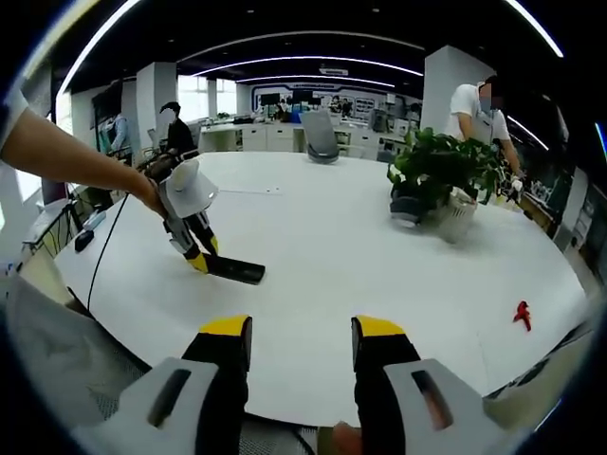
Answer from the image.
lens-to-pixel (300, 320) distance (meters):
0.280
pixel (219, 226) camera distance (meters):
0.483
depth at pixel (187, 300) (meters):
0.290
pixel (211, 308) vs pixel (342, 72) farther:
pixel (342, 72)
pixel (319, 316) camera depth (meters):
0.288
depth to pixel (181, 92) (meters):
3.384
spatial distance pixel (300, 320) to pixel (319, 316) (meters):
0.030
